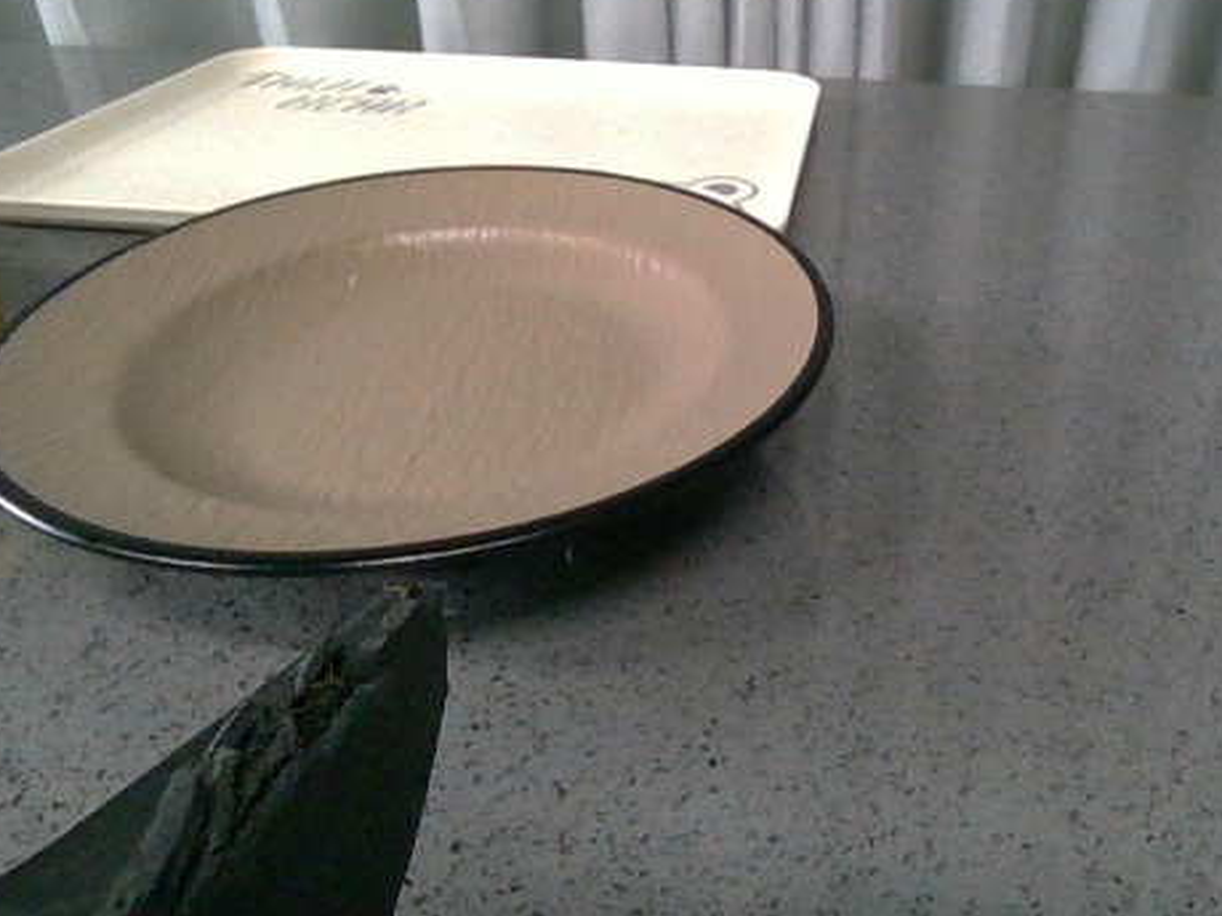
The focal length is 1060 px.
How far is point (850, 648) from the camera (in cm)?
25.3
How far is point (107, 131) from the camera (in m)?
0.571
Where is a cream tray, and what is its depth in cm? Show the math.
Location: (608, 126)
Opposite edges: (33, 137), (808, 137)
Size in pixels = 808 - 33 = 775 px
True size ≈ 40.0 cm
Depth = focal length * true size / size in pixels = 1060 * 40.0 / 775 = 54.7 cm
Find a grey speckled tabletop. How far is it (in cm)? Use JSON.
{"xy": [1114, 419], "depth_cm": 34.6}
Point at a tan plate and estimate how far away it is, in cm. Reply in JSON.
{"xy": [355, 352], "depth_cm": 33.1}
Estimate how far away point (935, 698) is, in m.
0.240
